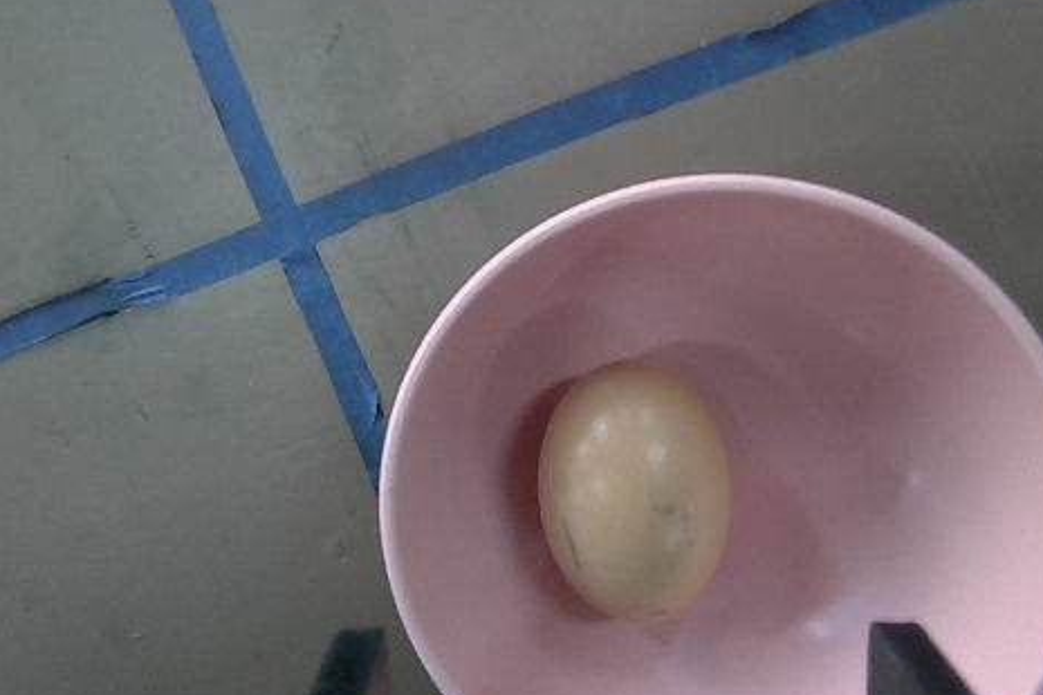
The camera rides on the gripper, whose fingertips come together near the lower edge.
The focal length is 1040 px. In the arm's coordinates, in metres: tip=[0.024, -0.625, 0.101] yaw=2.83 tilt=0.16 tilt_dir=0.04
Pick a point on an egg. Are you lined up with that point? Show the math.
Egg: pixel (633, 474)
Spot straight below the gripper: (642, 529)
Offset right in the picture ≈ -0.002 m
Offset up in the picture ≈ 0.011 m
Picture right, in the arm's axes = (cos(yaw), sin(yaw)) = (cos(2.83), sin(2.83)) = (-0.952, 0.307)
Picture up, in the arm's axes = (-sin(yaw), cos(yaw)) = (-0.307, -0.952)
Move = offset right * picture right + offset up * picture up = -0.002 * (-0.952, 0.307) + 0.011 * (-0.307, -0.952) = (-0.001, -0.011) m
Goal = tip + move = (0.024, -0.625) + (-0.001, -0.011) = (0.023, -0.636) m
Distance to move = sqrt((-0.001)^2 + (-0.011)^2) = 0.011 m
Lined up (within 0.02 m)? 0.011 < 0.02, so yes
